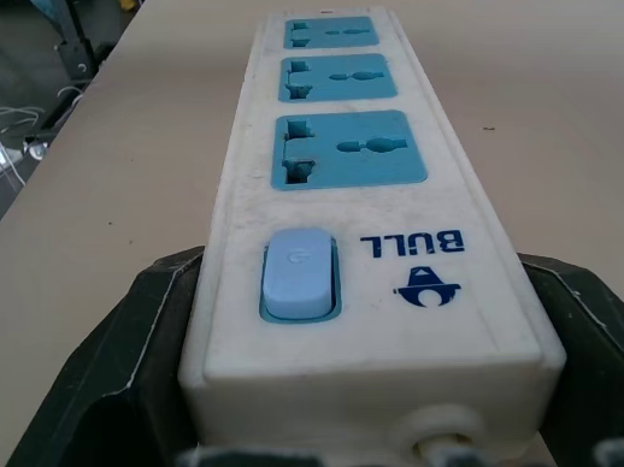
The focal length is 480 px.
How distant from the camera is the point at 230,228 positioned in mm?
86

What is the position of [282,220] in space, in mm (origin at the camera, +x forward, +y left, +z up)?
(86, 5, 2)

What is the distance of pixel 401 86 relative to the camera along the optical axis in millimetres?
129

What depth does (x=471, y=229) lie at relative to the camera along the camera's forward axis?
8.2 cm

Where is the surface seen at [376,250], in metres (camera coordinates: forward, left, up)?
(0.078, -0.011, -0.003)

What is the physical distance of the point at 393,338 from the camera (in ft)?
0.218

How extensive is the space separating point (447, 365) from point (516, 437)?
0.071 ft

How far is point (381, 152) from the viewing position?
109 millimetres

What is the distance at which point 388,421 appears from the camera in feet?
0.232

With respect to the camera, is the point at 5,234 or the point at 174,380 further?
the point at 5,234

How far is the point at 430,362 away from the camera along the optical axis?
64 mm

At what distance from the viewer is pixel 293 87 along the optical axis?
5.14 inches

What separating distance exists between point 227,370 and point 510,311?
0.041 metres

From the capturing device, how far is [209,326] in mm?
69

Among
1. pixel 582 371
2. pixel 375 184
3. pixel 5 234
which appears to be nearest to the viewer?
pixel 582 371

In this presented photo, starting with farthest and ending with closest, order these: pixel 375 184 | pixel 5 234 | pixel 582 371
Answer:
pixel 5 234
pixel 375 184
pixel 582 371

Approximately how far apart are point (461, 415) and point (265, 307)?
1.28 inches

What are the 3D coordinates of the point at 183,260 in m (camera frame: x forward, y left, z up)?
(0.084, 0.022, -0.005)

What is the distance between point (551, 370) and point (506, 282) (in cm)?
1.4

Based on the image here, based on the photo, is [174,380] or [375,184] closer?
[174,380]

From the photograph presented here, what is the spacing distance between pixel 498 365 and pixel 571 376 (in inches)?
0.45

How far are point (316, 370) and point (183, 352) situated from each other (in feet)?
0.062
